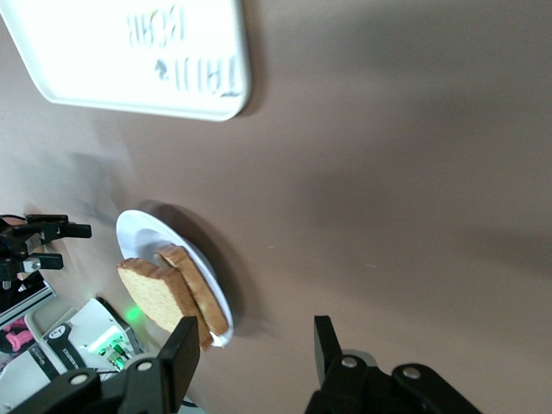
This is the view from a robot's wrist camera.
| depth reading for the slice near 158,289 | 39 cm |
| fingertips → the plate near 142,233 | 34 cm |
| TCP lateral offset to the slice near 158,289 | 13 cm left |
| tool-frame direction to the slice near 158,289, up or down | down |
